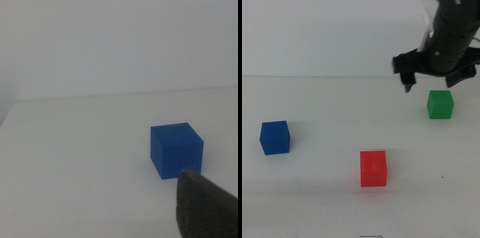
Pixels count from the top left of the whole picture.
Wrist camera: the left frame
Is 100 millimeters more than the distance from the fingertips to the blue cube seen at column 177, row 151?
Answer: Nope
